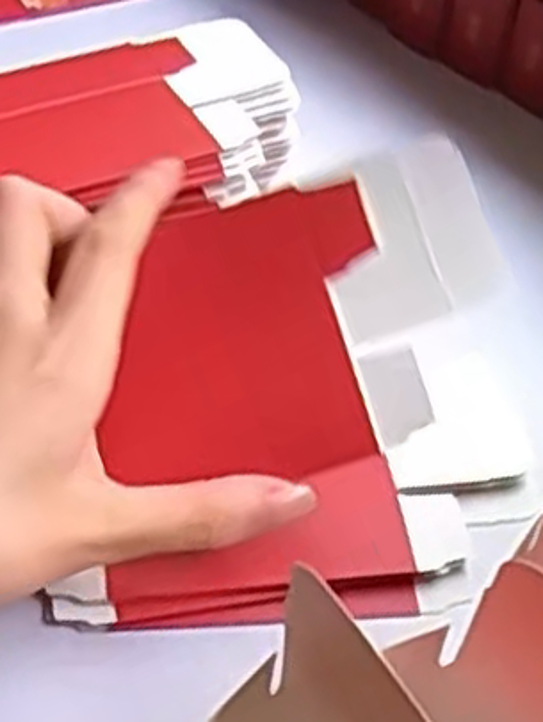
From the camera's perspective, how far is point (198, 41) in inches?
16.57

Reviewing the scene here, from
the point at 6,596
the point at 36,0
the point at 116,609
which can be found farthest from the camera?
the point at 36,0

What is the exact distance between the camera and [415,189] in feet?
1.00

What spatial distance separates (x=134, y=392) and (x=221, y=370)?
25 millimetres

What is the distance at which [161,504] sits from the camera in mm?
300

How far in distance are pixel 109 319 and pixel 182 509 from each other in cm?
5.3

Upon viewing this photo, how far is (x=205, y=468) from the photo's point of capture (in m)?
0.31

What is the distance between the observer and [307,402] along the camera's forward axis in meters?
0.31

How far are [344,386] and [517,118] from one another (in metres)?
0.24

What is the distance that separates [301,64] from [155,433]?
26.6 centimetres

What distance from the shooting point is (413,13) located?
52.4 cm

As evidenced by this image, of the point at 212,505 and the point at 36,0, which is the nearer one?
the point at 212,505

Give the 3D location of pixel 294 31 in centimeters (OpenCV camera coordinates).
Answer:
(1.1, -15.9, 53.8)

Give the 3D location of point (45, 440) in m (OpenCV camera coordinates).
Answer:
(-0.057, 0.020, 0.286)

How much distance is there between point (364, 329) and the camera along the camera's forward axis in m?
0.31

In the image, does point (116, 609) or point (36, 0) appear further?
point (36, 0)

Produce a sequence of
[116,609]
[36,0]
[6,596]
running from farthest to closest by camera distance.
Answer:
[36,0], [116,609], [6,596]

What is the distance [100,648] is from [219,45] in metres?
0.22

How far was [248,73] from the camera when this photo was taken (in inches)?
16.10

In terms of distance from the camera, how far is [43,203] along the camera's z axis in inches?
12.13

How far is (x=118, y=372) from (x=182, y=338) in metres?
0.02

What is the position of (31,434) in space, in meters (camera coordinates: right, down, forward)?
(-0.060, 0.018, 0.284)
